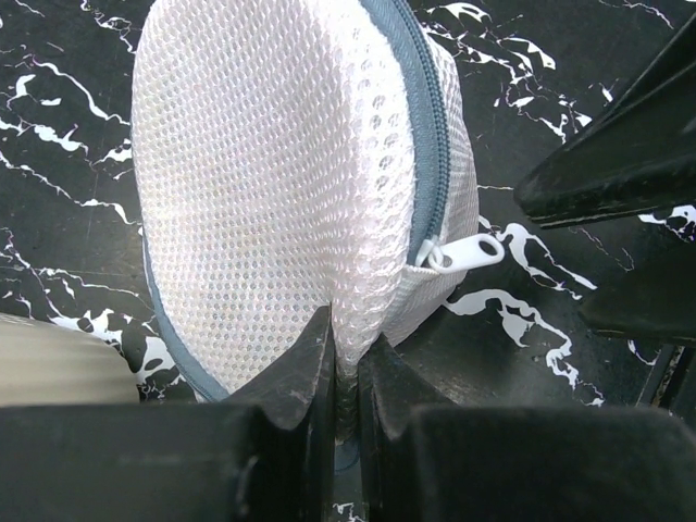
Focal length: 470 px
Prompt: What's nearer the camera in this picture, the spot at pixel (296, 407) or the spot at pixel (238, 204)?
Response: the spot at pixel (296, 407)

Prompt: Which is the more faraway one, the spot at pixel (331, 325) or the spot at pixel (323, 42)?
Response: the spot at pixel (331, 325)

Prompt: How far from the camera would you say the spot at pixel (281, 129) is?
Response: 12.5cm

Prompt: For the spot at pixel (500, 364) and the spot at pixel (151, 233), how much farther from the camera is the first?
Response: 6.5cm

Prompt: Quick check: how far is the spot at pixel (331, 325) from the spot at pixel (500, 364)?
Response: 16.2cm

